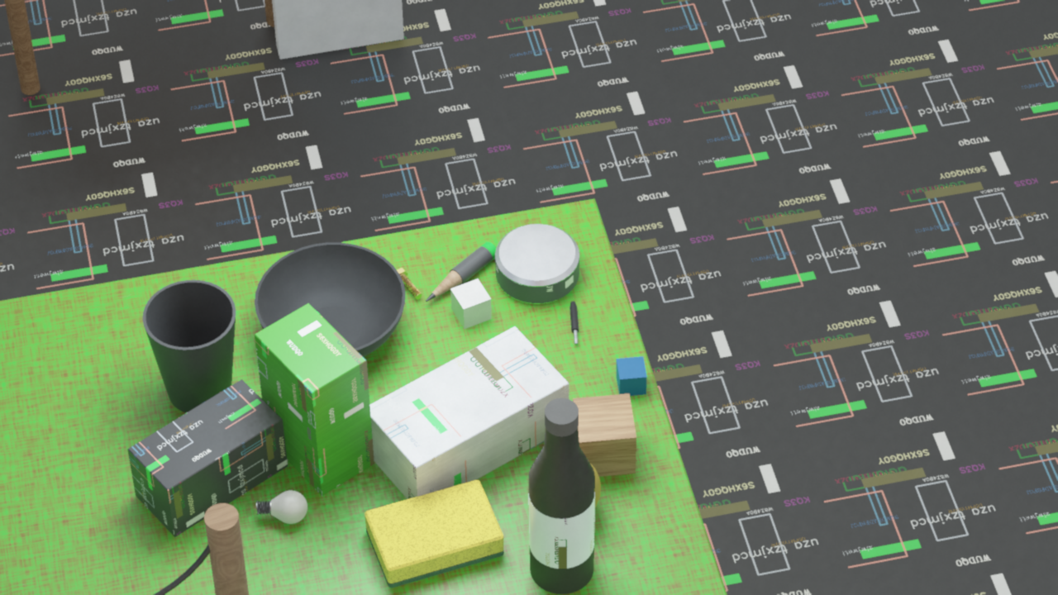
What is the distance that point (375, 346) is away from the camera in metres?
2.98

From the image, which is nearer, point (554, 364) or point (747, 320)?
point (554, 364)

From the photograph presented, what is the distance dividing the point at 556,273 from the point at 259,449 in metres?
0.37

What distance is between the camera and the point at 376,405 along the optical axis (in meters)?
2.90

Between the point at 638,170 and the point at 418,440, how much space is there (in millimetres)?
1545

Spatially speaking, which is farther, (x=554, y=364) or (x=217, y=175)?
(x=217, y=175)

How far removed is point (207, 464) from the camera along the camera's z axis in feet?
9.34

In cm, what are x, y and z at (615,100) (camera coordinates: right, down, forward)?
(12.6, -28.8, 445.4)

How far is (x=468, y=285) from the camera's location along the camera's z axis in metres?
3.05

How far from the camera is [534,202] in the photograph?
431.9cm

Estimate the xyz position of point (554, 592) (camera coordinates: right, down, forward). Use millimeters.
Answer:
(23, 274, 2833)

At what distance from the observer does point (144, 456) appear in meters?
2.85

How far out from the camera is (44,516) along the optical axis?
2899mm

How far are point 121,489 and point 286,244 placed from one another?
54.18 inches

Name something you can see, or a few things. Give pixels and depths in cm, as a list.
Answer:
- box (316, 397): 280.6 cm
- bowl (335, 292): 307.5 cm

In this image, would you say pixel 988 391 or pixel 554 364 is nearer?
pixel 554 364

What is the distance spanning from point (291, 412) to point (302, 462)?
0.215 ft

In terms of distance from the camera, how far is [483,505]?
2866 millimetres
